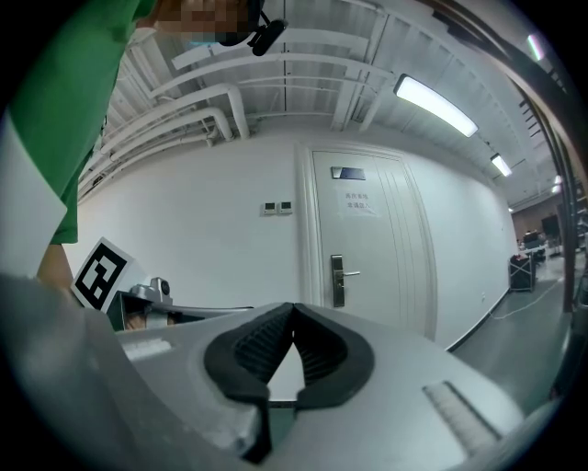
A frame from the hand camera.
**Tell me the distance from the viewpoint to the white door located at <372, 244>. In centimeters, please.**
About 88.3 centimeters.

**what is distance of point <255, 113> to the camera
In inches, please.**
Looks like 39.5 inches.

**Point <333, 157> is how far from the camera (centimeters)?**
The camera is 102.0 centimeters from point <333, 157>.

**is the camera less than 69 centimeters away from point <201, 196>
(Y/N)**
N

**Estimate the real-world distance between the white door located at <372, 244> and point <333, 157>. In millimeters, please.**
approx 742 millimeters

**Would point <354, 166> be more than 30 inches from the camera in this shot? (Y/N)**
Y

